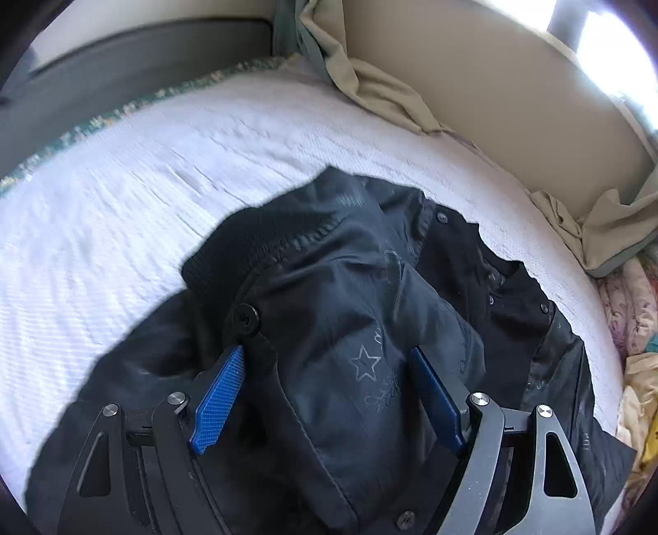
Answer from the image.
more distant: the white bed cover @ (143, 172) or the point at (425, 86) ... point at (425, 86)
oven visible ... 0
